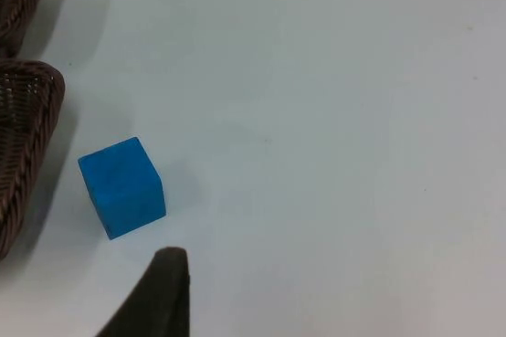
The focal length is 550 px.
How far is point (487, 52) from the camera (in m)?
0.566
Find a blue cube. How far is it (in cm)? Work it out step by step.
Position in the image: (123, 186)
Endpoints: (108, 147), (141, 225)
Size in pixels = √((141 - 108)² + (225 - 147)²) = 85 px
Physical size ≈ 6.7 cm
Depth = focal length × physical size / size in pixels = 550 × 6.7 / 85 = 43.4 cm
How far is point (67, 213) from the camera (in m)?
0.450
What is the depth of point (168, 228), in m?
0.440
